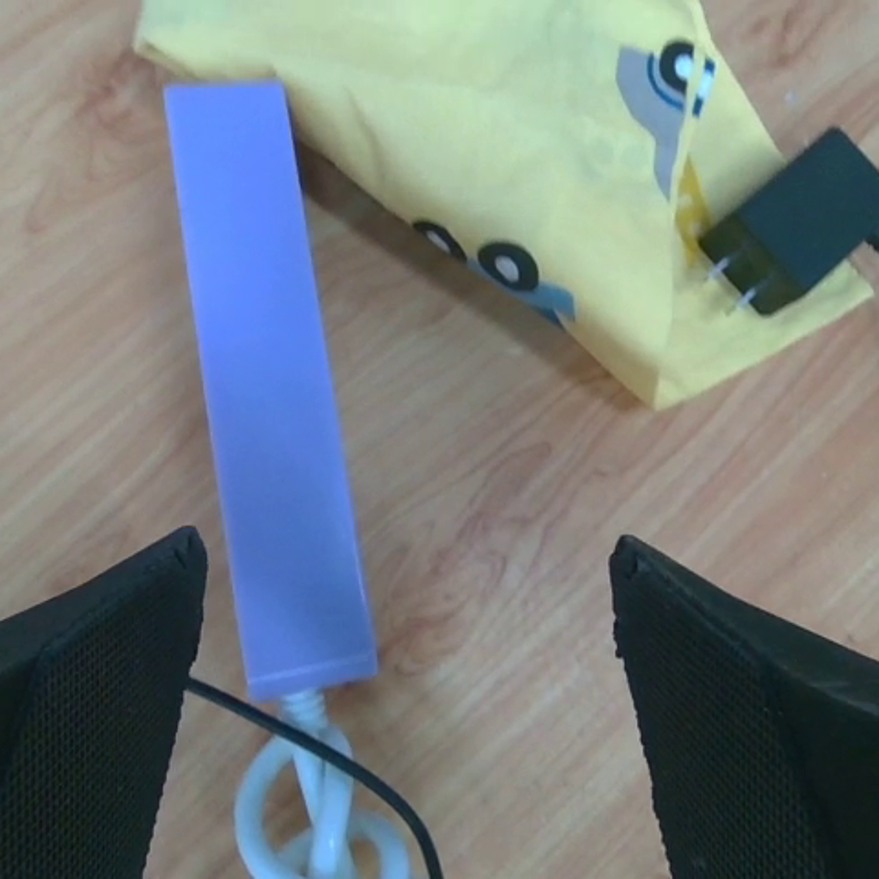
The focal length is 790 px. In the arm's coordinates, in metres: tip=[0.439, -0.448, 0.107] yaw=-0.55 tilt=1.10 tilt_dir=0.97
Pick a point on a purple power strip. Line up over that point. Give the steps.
Purple power strip: pixel (304, 621)
Where the gripper would land: (377, 574)
Offset right in the image ≈ -0.019 m
Offset up in the image ≈ -0.014 m
Image right, in the arm's axes = (cos(yaw), sin(yaw)) = (cos(-0.55), sin(-0.55)) = (0.853, -0.523)
Image up, in the arm's axes = (-sin(yaw), cos(yaw)) = (0.523, 0.853)
Move = offset right · image right + offset up · image up = -0.019 · (0.853, -0.523) + (-0.014) · (0.523, 0.853) = (-0.024, -0.002) m
Target = tip + move = (0.439, -0.448) + (-0.024, -0.002) = (0.415, -0.450) m
Distance to move = √((-0.024)² + (-0.002)²) = 0.024 m
Lined up before moving (within 0.02 m)? 0.024 ≥ 0.02, so no
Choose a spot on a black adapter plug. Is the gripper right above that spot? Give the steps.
Black adapter plug: pixel (823, 206)
Where the gripper would land: (377, 574)
Offset right in the image ≈ 0.132 m
Offset up in the image ≈ 0.114 m
Image right, in the arm's axes = (cos(yaw), sin(yaw)) = (cos(-0.55), sin(-0.55)) = (0.853, -0.523)
Image up, in the arm's axes = (-sin(yaw), cos(yaw)) = (0.523, 0.853)
Move = offset right · image right + offset up · image up = 0.132 · (0.853, -0.523) + 0.114 · (0.523, 0.853) = (0.172, 0.028) m
Target = tip + move = (0.439, -0.448) + (0.172, 0.028) = (0.611, -0.420) m
Distance to move = √(0.172² + 0.028²) = 0.174 m
Lined up (within 0.02 m)? 0.174 ≥ 0.02, so no
